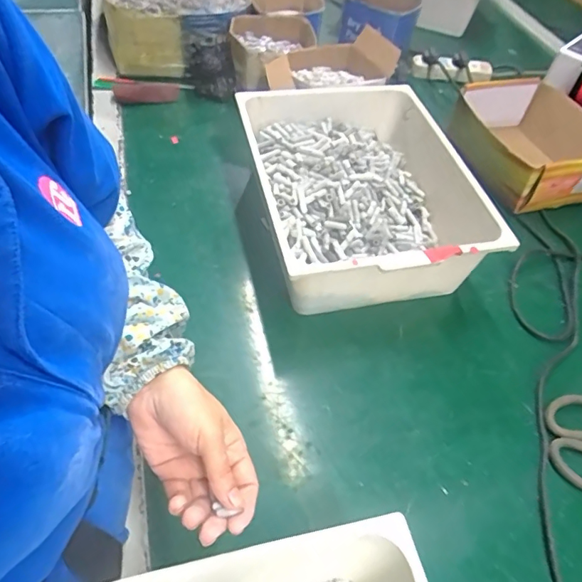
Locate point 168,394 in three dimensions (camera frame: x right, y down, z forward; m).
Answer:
(-0.087, 0.074, 0.344)

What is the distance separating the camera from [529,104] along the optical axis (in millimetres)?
929

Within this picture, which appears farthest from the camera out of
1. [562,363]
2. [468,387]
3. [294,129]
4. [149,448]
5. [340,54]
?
[340,54]

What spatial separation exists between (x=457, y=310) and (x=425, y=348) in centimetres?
8.8

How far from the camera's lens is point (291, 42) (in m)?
0.914

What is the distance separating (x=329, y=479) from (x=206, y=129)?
644mm

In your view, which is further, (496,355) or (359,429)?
(496,355)

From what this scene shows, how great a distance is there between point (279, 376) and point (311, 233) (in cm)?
19.0

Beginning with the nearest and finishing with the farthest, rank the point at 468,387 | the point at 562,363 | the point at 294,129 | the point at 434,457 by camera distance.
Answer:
the point at 434,457
the point at 468,387
the point at 562,363
the point at 294,129

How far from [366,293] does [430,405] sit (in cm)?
15.4

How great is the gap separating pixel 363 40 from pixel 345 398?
649 mm

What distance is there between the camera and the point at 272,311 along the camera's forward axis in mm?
632

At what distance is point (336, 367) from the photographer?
58.2 cm

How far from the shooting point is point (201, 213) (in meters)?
0.719

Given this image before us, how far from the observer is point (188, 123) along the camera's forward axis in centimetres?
87.5

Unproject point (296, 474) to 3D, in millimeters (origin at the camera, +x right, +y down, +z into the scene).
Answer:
(6, 194, 512)

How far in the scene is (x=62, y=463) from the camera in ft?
0.753

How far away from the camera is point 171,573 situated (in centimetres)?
33.9

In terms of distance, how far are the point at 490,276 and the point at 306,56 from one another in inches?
21.52

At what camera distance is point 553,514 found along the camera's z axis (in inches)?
19.32

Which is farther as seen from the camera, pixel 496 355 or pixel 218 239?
pixel 218 239

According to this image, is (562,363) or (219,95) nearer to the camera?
(562,363)

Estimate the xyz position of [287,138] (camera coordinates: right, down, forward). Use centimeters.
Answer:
(-0.5, -22.6, 71.7)
